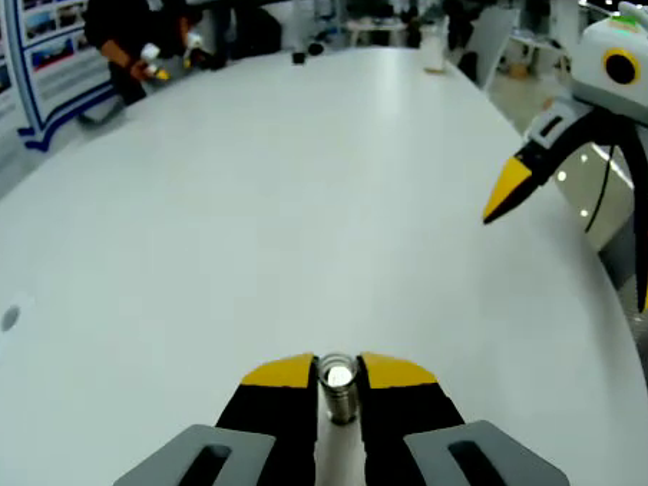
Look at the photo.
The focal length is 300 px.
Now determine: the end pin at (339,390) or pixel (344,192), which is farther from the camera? Pixel (344,192) lies farther out.
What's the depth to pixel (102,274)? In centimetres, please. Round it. I'd estimate 25 cm.
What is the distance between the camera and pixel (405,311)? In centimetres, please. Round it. About 20 cm from the camera.
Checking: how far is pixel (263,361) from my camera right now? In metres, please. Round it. Looks like 0.18 m.
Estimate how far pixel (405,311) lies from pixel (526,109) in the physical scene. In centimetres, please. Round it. About 370 cm.
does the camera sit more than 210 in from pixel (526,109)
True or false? False
